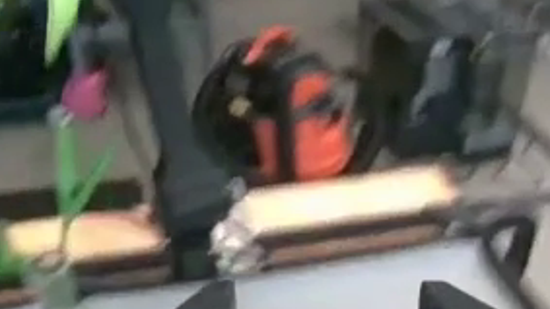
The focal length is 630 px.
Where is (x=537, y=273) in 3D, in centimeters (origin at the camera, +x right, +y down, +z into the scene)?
(83.5, 38.0, 198.7)

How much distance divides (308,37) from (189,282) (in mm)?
2848

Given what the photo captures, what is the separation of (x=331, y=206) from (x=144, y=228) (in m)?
0.259

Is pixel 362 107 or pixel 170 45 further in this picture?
pixel 362 107

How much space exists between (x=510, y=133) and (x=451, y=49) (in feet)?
1.612

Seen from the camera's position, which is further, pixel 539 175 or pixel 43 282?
pixel 539 175

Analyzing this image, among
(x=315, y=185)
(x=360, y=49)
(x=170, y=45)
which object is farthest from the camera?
(x=360, y=49)

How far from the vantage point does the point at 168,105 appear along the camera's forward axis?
2.170 feet

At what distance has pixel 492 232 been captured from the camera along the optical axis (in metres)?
0.805

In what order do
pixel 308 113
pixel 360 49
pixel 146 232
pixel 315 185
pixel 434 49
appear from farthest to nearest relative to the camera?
pixel 360 49 > pixel 434 49 > pixel 308 113 > pixel 315 185 > pixel 146 232

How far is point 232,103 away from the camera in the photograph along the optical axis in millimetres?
2058

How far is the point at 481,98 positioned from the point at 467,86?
7.7 cm

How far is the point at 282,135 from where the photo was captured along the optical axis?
198.8cm

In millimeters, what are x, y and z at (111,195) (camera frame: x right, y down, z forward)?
(-606, 154, 2317)

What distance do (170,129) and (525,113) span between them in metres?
2.547

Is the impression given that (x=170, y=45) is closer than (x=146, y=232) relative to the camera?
Yes

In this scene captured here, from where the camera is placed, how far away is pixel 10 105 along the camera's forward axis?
2.784 m

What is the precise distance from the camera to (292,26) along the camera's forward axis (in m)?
3.642

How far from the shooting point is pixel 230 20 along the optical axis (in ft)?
12.192

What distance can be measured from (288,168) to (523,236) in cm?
123.2

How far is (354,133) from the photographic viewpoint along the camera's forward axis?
89.30 inches

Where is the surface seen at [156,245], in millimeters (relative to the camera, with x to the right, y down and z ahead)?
(-153, 119, 804)

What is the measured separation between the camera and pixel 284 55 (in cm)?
202.5
